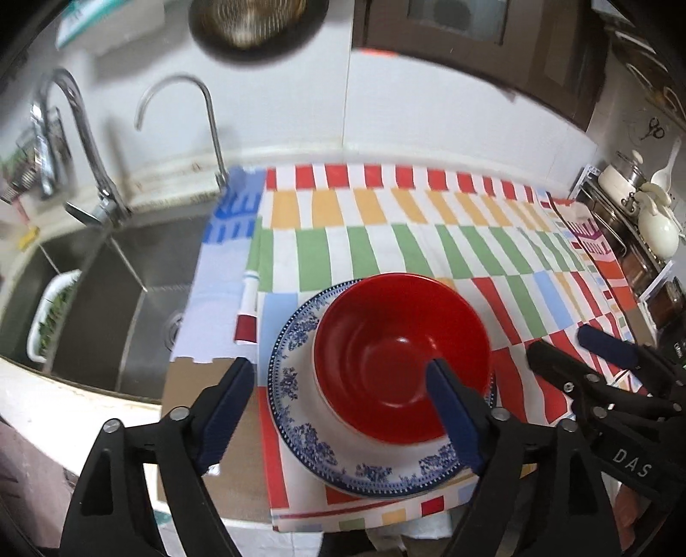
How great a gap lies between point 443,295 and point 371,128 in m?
0.41

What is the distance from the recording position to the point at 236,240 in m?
0.36

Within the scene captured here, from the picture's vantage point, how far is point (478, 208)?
450mm

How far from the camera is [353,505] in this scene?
16.9 centimetres

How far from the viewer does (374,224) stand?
38.7cm

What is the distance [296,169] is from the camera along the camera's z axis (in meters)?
0.45

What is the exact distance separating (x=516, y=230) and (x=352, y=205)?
0.32 metres

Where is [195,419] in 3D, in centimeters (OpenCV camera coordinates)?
(-4.6, 4.1, 6.7)

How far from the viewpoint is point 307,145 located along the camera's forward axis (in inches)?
17.97

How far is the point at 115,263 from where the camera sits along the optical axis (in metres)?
0.42

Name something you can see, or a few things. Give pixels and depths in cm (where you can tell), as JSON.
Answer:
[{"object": "steel sink", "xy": [107, 300]}, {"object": "red bowl", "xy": [402, 357], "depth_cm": 21.0}]

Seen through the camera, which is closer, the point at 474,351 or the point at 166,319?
the point at 474,351

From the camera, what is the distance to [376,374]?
203mm

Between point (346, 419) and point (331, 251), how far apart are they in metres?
0.24

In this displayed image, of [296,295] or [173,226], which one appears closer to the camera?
[296,295]

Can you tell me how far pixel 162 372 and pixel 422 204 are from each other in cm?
59.5

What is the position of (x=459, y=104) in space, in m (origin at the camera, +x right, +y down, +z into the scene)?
(0.242, -0.376, 0.393)
